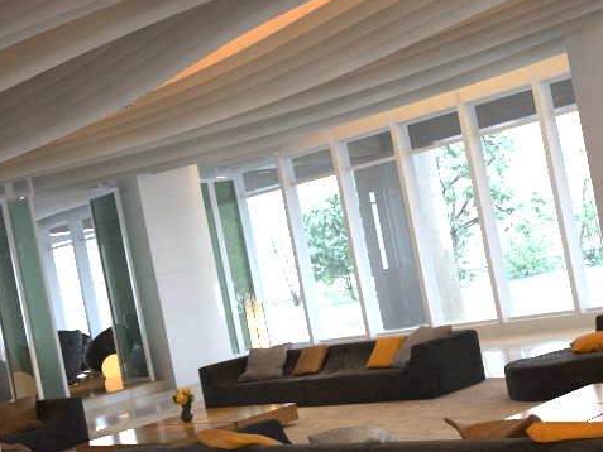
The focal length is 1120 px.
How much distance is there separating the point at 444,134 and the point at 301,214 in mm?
3518

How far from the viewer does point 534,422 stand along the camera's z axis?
5.35m

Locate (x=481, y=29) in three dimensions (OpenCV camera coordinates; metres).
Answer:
(1.90, -2.08, 11.83)

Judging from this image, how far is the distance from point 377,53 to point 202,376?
4794 mm

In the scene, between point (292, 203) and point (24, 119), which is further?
point (292, 203)

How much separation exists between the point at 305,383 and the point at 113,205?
7129 millimetres

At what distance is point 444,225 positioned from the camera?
17250mm

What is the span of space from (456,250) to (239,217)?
475 centimetres

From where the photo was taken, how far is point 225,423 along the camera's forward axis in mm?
10826

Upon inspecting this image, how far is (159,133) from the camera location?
14.4 m

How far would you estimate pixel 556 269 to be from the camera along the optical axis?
1582 cm

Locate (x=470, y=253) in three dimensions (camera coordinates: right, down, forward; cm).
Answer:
(258, 41, 1692)

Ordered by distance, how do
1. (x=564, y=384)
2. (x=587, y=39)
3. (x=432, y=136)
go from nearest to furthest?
(x=564, y=384) → (x=587, y=39) → (x=432, y=136)

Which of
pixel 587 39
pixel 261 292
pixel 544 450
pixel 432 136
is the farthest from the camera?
pixel 261 292

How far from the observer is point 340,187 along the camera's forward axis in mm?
18478

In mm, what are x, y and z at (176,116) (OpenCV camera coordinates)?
(-1532, -1344, 13977)

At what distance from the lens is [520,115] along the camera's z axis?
52.5ft

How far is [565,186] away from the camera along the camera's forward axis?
15554 mm

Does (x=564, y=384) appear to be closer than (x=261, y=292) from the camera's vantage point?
Yes

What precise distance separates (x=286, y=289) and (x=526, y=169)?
570 centimetres

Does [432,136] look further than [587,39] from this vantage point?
Yes

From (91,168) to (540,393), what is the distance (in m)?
9.62

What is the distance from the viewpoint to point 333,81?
1337 centimetres
